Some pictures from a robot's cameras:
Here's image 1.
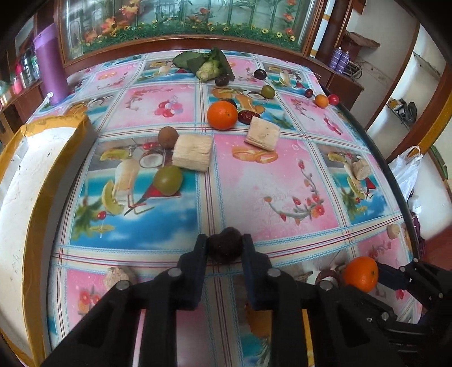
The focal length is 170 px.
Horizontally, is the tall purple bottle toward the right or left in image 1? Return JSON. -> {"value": "right"}
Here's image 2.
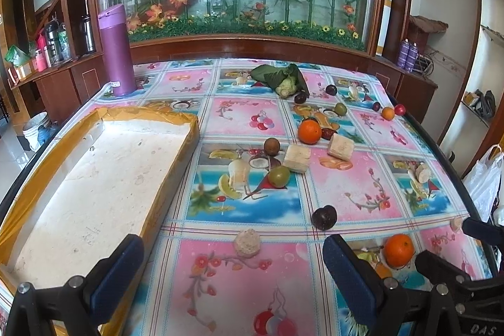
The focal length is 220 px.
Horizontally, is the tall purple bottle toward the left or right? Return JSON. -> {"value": "left"}
